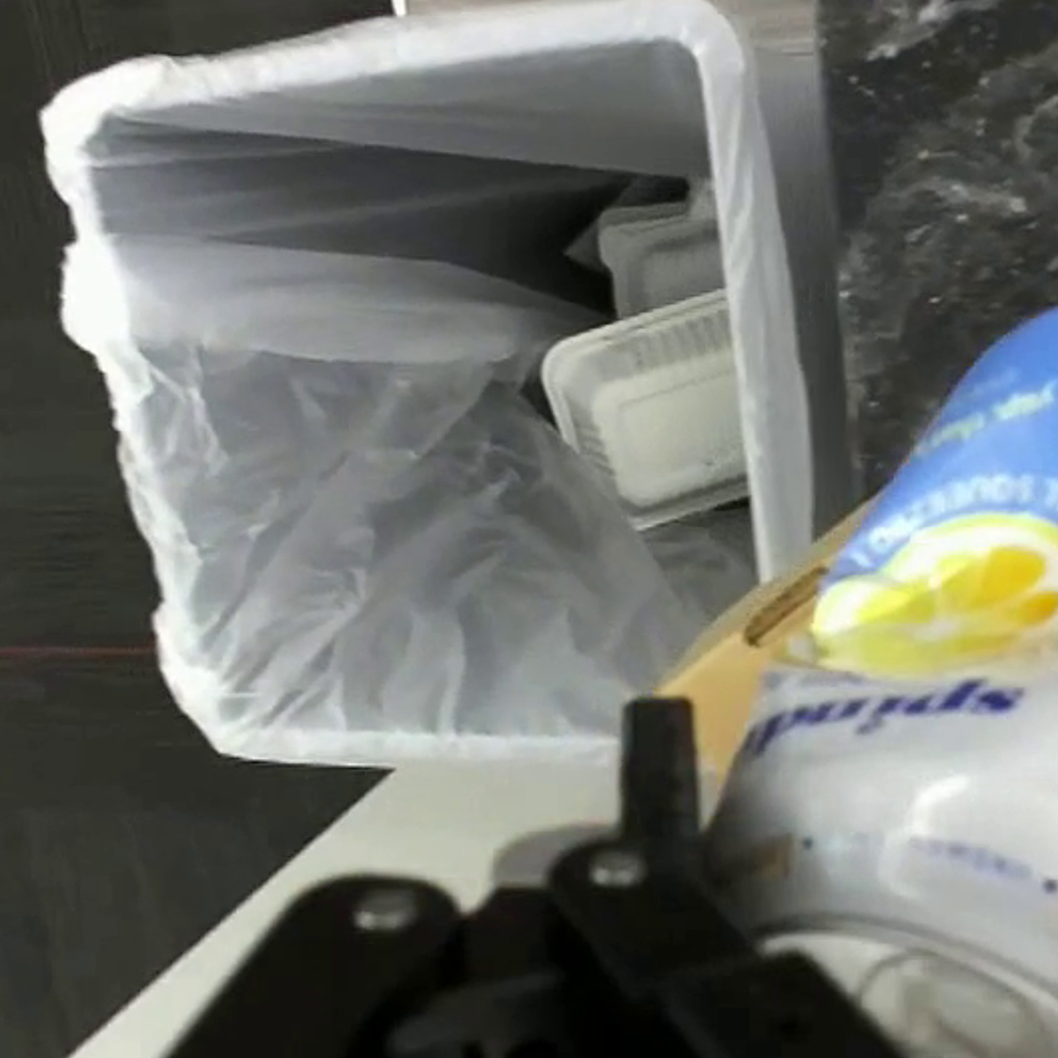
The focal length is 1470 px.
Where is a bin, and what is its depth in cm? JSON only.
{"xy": [333, 185], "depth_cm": 89.3}
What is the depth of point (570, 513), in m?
0.987
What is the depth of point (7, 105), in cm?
163.8
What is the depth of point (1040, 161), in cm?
46.6
